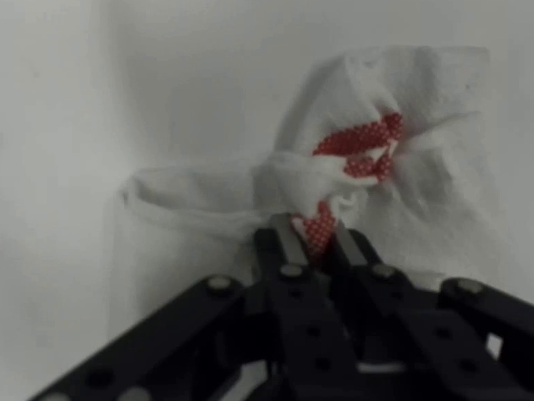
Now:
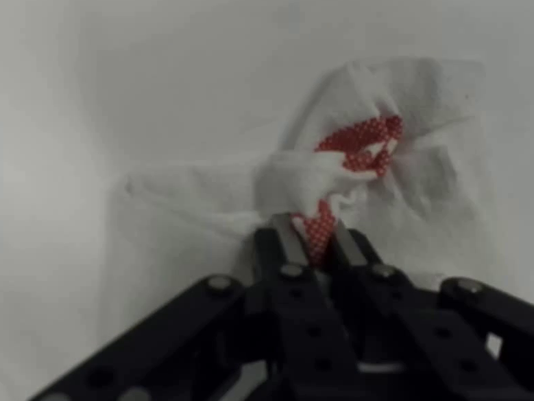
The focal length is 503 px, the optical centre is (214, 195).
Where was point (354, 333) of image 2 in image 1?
on the gripper
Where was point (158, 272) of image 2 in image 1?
[132, 42]
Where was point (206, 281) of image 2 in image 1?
on the gripper
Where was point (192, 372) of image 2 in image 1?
on the gripper
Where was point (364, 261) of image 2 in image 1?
on the gripper
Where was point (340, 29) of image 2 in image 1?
out of view
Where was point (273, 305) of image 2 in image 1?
on the gripper
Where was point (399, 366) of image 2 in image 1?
on the gripper
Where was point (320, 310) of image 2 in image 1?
on the gripper
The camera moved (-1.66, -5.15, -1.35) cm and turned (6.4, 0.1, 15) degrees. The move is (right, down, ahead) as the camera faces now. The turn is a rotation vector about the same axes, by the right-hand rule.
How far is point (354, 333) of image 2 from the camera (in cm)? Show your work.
In image 1: it moves with the camera, so can't triangulate
Estimated depth: about 13.9 cm
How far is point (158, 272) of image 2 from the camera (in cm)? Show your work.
In image 1: (132, 42)
Lens distortion: small
Without the rotation = (132, 42) rotated by (-6.4, -0.1, -15) degrees = (104, 127)
Parallax in y = 127 - 272 = -145 px
Pixels from centre = 127 - 195 = -68 px
Depth = (focal length * move down - pixels from centre * move ahead) / parallax = (503 * (-5.15) - (-68) * (-1.35)) / (-145) = (-2590.45 - 91.8) / (-145) = -2682.25 / (-145) = 18.5 cm
